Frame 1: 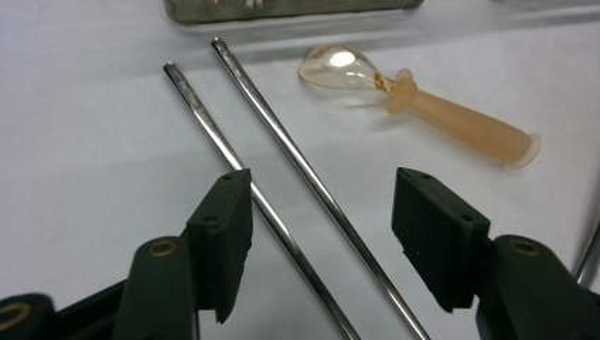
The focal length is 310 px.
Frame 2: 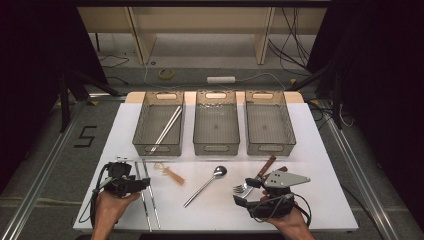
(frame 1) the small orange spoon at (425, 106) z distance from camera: 156 mm
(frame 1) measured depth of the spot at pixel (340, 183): 149 mm
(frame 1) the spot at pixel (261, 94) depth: 156 mm
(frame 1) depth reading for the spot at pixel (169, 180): 136 mm
